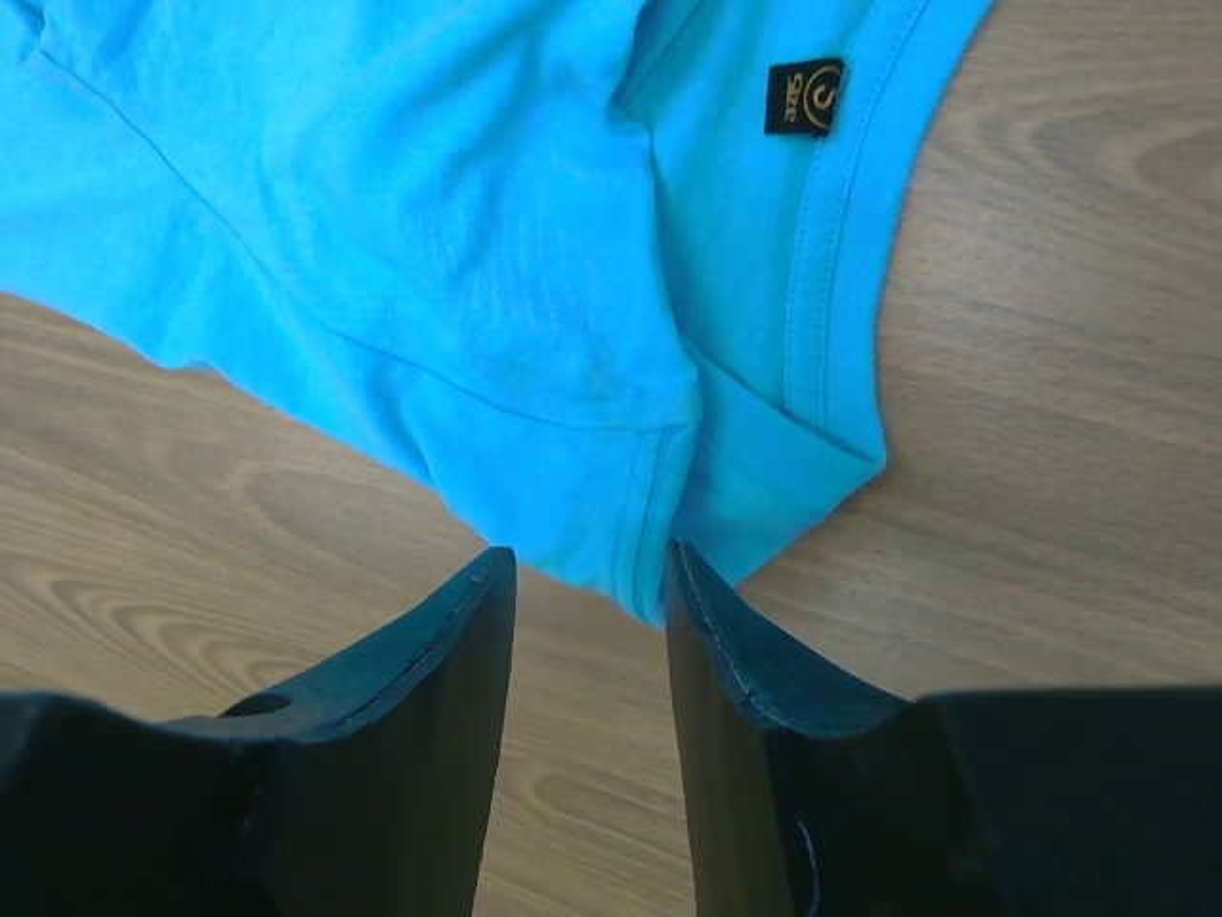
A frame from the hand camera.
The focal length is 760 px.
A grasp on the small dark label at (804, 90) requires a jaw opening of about 0.015m.
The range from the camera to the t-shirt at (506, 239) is 0.189m.
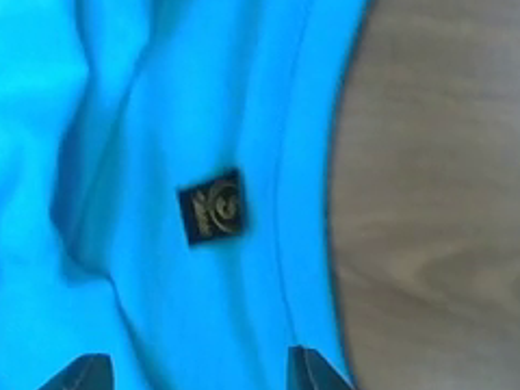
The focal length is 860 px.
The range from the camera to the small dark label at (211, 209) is 0.219m.
